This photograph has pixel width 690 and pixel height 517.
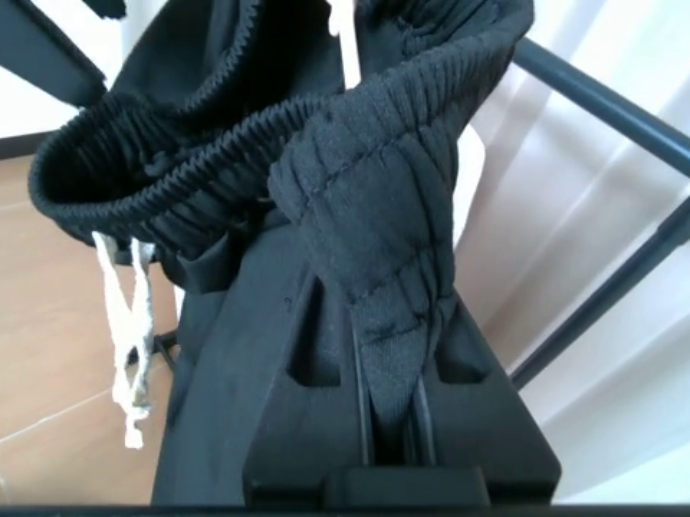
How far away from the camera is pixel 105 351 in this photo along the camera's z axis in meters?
1.337

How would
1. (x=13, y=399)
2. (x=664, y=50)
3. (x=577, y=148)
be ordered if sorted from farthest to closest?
(x=13, y=399) > (x=577, y=148) > (x=664, y=50)

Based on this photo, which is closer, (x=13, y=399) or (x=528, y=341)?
(x=528, y=341)

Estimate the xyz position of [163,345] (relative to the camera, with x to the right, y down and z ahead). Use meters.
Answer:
(-0.530, 0.253, 1.345)

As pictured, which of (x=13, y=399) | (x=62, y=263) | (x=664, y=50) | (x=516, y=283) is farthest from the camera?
(x=62, y=263)

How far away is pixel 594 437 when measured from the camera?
807 millimetres

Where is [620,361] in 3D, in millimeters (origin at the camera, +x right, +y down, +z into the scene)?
(439, 164, 745)

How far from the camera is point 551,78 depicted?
402mm

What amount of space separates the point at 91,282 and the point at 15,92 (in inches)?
29.81

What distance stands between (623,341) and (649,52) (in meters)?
0.420

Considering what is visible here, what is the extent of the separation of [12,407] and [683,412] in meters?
1.429

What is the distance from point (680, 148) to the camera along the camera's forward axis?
1.139 ft

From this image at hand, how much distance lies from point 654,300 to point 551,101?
1.048ft

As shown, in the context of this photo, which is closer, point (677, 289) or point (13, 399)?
point (677, 289)

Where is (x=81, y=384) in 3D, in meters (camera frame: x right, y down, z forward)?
(-0.724, 0.345, 1.254)

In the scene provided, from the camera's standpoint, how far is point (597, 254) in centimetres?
69.8

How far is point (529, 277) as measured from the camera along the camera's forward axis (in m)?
0.810

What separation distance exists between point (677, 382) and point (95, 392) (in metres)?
1.311

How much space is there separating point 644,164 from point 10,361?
4.912 feet

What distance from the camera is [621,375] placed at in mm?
744

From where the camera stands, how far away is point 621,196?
0.646 meters

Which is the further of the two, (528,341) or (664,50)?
(528,341)

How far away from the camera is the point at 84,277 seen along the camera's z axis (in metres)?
1.495
